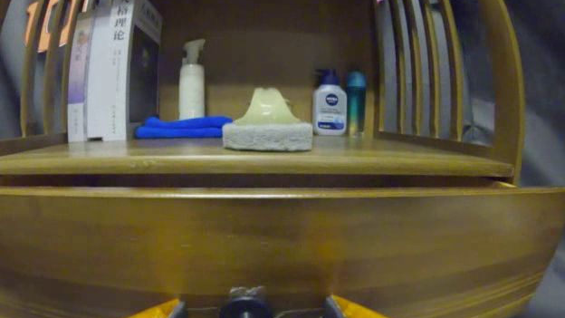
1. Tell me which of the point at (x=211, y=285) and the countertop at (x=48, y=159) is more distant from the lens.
countertop at (x=48, y=159)
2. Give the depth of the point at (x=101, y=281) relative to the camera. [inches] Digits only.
5
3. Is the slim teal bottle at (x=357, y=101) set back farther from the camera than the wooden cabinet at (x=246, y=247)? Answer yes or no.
Yes
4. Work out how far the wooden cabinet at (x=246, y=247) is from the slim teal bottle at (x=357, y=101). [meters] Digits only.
0.47
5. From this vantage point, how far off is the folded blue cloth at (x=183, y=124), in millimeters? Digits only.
384
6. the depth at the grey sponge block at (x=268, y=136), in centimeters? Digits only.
22
